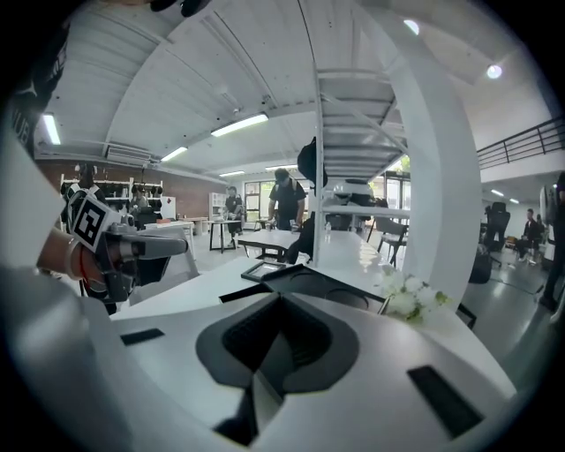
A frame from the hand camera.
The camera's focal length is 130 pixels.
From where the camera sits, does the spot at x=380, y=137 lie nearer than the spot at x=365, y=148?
Yep.
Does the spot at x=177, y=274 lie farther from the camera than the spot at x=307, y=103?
Nope.
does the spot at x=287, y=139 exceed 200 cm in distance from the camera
Yep.
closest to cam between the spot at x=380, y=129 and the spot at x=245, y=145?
spot at x=380, y=129
